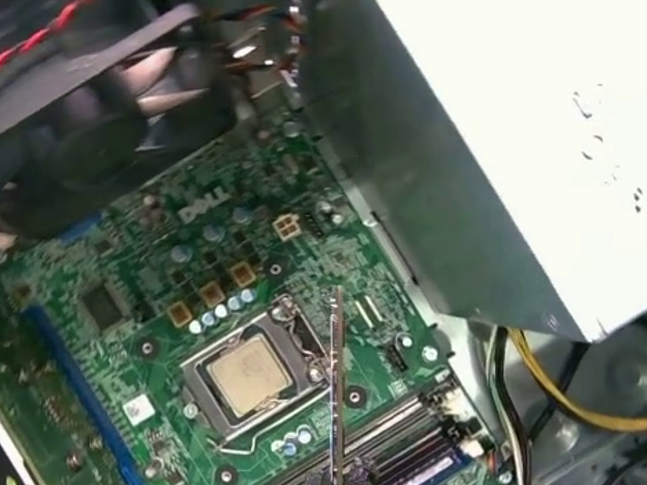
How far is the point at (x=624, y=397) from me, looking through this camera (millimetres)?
286
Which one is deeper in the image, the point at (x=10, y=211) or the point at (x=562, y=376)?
point at (x=562, y=376)
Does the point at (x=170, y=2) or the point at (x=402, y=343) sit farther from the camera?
point at (x=402, y=343)
